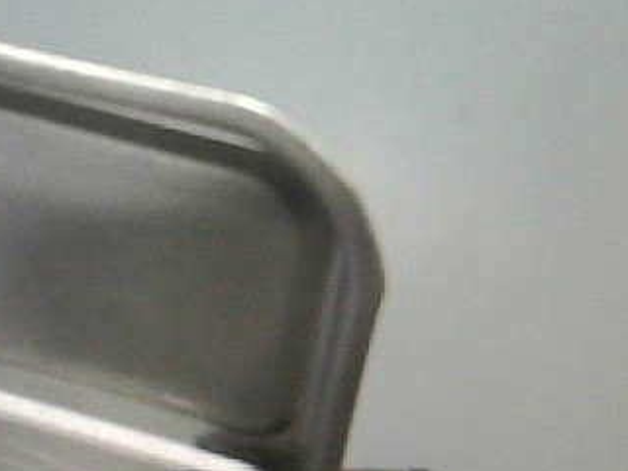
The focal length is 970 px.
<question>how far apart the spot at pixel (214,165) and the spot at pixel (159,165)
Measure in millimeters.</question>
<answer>7 millimeters</answer>
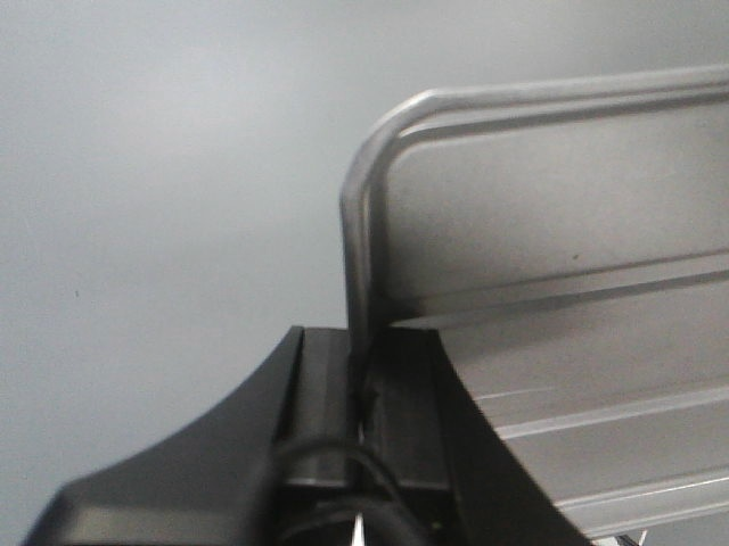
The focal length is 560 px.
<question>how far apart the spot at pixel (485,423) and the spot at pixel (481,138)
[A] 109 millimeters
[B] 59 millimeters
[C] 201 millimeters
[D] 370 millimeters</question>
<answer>B</answer>
